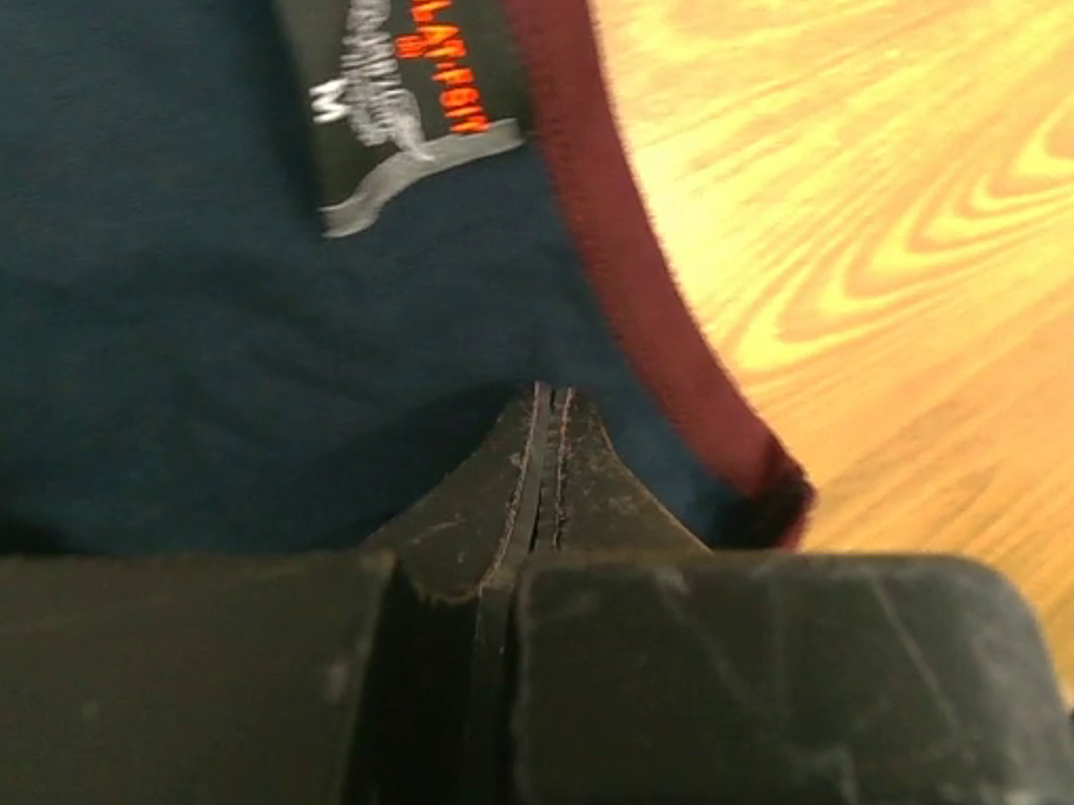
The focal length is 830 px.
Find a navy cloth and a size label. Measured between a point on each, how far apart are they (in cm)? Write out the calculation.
Navy cloth: at (151, 364), depth ≈ 12.6 cm
Size label: at (409, 72), depth ≈ 12.9 cm
Gap in the image plane ≈ 6.0 cm
Depth gap = 12.9 - 12.6 = 0.3 cm
Straight-line distance = sqrt(gap in the image plane^2 + depth gap^2) = sqrt(6.0^2 + 0.3^2) = 6.0 cm
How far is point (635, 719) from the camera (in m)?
0.030
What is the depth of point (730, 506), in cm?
18.2
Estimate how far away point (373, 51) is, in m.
0.125
